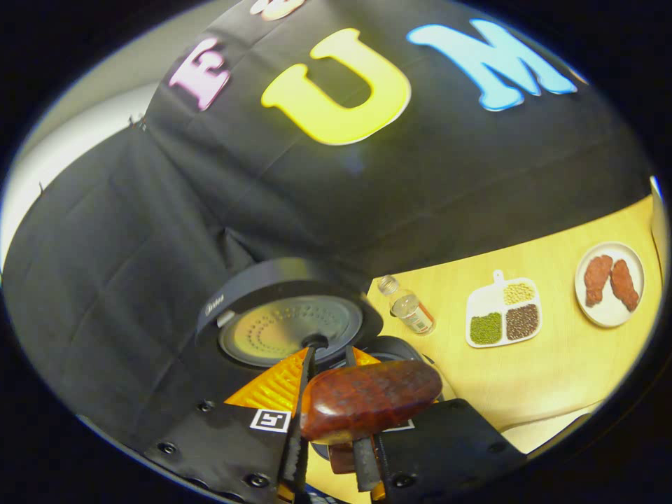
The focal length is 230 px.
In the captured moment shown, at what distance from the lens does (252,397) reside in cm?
7.7

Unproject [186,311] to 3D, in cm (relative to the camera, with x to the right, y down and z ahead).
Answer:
(-61.7, 27.8, 75.0)

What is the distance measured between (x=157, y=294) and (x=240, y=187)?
1.933ft

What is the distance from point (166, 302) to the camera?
2.284ft

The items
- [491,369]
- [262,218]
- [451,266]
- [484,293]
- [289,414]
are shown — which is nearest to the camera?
[289,414]

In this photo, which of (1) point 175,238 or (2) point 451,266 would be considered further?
(1) point 175,238

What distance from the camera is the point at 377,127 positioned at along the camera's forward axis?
419 mm

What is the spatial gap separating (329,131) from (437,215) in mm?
357

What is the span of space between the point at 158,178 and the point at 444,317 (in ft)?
3.806

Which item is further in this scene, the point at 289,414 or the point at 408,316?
the point at 408,316

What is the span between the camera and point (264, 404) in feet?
0.238

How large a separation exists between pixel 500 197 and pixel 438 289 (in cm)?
30.5

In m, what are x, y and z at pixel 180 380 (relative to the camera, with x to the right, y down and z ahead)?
(-0.636, 0.597, 0.603)

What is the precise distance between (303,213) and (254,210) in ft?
0.605

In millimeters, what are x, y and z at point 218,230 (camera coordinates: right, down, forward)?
(-462, -99, 801)

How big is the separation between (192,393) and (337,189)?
1.050 metres

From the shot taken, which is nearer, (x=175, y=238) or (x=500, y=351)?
(x=500, y=351)

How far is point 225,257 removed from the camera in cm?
81.2

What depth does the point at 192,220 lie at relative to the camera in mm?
754

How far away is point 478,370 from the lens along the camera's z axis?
290 mm

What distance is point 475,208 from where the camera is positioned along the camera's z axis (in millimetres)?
454

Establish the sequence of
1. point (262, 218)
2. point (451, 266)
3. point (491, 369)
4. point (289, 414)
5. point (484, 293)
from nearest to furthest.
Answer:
1. point (289, 414)
2. point (491, 369)
3. point (484, 293)
4. point (451, 266)
5. point (262, 218)

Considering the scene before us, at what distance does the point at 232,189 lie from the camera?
0.687m
